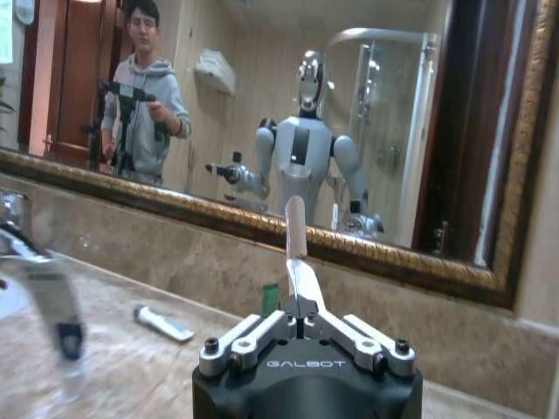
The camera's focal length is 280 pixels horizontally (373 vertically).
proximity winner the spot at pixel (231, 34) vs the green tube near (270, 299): green tube near (270, 299)
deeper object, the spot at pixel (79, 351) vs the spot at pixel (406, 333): spot at pixel (406, 333)
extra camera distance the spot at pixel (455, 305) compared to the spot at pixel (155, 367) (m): 0.099
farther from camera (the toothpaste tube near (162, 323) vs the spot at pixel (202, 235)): spot at pixel (202, 235)
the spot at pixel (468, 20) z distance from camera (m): 1.474
